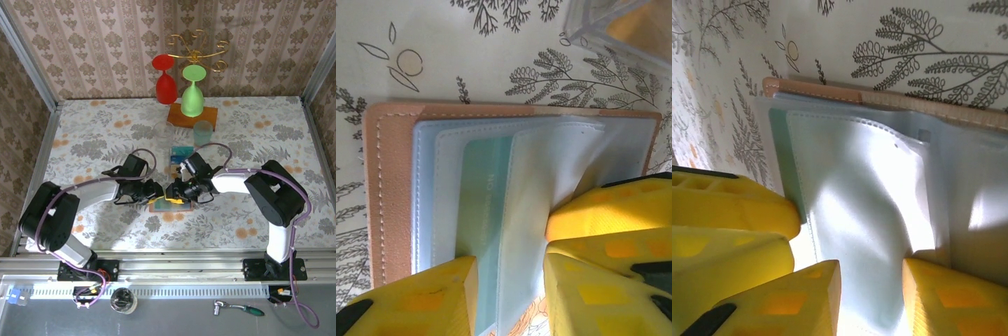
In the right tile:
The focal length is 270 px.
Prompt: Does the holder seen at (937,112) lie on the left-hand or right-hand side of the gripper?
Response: Right

